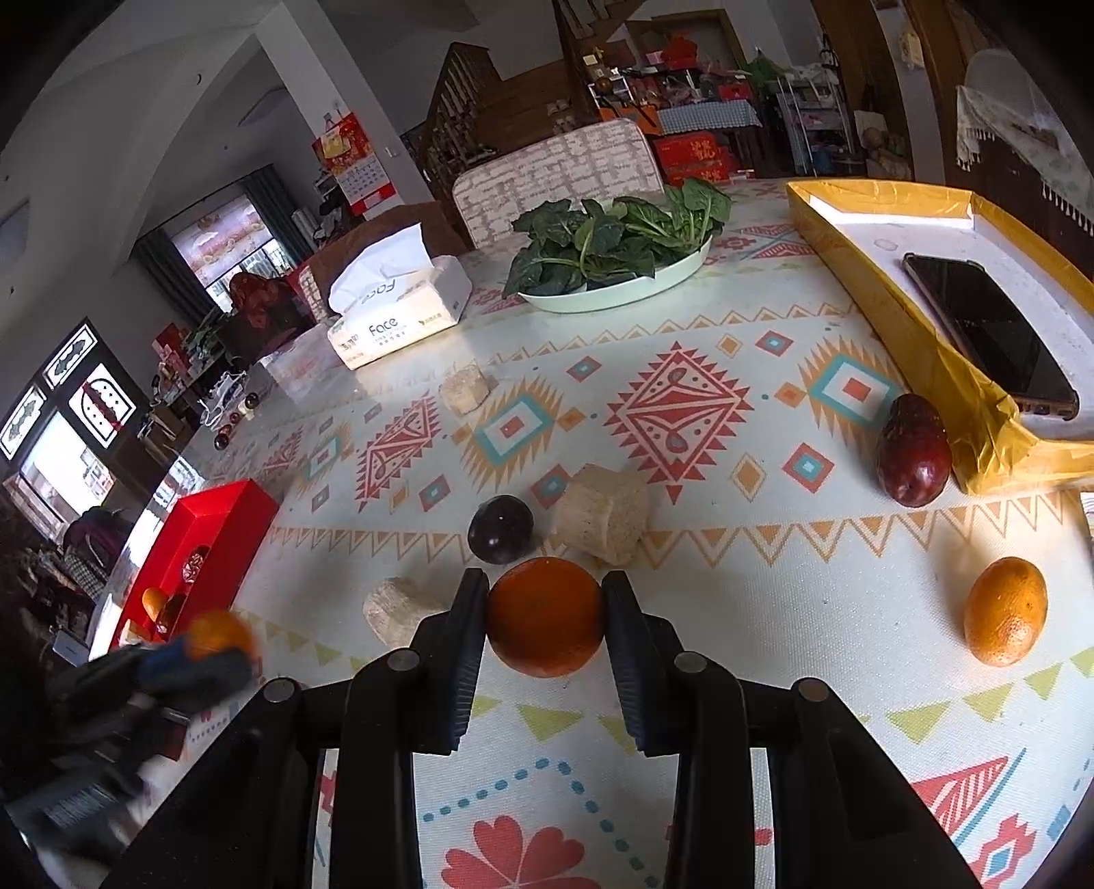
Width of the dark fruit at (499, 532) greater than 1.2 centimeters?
Yes.

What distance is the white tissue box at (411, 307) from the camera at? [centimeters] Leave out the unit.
36.0

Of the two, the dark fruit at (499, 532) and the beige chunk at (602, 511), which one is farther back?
dark fruit

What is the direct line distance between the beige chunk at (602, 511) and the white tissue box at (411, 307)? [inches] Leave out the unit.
12.4

